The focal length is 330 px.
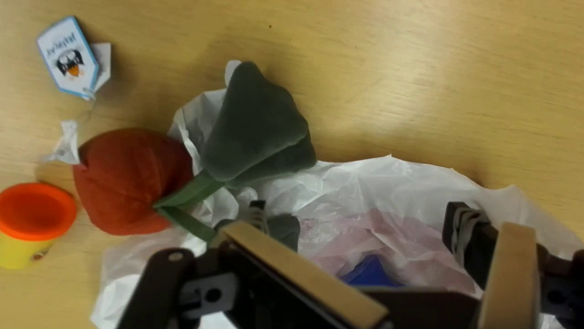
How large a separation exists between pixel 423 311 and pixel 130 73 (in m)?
0.240

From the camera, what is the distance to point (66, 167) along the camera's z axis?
0.896 ft

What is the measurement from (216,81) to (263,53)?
0.040 metres

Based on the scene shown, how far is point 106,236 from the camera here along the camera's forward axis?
0.311 m

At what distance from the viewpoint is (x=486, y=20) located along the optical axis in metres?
0.247

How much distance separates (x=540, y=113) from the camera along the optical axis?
286mm

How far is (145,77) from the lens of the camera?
0.799 feet

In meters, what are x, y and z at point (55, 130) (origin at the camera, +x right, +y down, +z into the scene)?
(-0.181, -0.028, 0.256)

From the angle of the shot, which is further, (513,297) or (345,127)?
(345,127)

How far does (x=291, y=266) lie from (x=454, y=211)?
96mm

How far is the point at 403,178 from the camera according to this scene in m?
0.294

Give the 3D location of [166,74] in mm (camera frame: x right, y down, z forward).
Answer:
(-92, -67, 244)

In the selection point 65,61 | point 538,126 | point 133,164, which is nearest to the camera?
point 133,164

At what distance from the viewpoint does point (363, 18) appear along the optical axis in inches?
9.40

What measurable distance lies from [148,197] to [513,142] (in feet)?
0.986

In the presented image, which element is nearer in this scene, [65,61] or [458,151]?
[65,61]

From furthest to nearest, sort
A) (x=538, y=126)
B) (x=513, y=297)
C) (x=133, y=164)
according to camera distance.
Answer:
(x=538, y=126)
(x=133, y=164)
(x=513, y=297)

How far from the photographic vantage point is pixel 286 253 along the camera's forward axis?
0.100 metres

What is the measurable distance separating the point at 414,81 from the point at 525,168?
0.147 metres

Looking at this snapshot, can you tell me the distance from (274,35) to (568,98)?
252 millimetres

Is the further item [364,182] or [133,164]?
[364,182]

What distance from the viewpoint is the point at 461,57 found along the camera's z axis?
0.258 metres

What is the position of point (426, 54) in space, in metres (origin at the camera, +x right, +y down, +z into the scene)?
(0.101, -0.085, 0.254)
